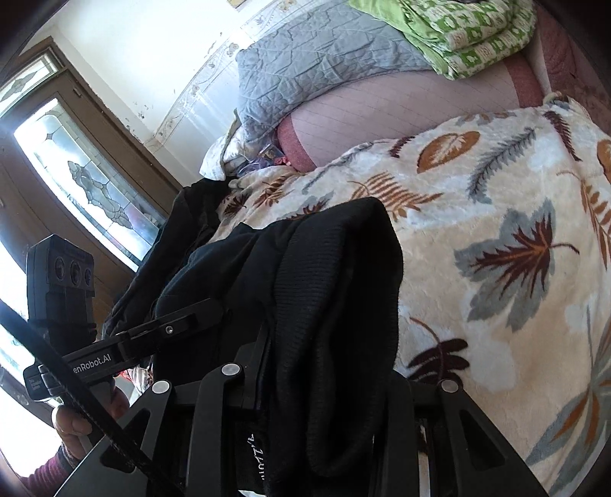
> Locate any blanket and estimate the distance from the camera (centimeters).
(496, 237), 19.2 cm
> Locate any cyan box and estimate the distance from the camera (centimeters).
no cyan box visible
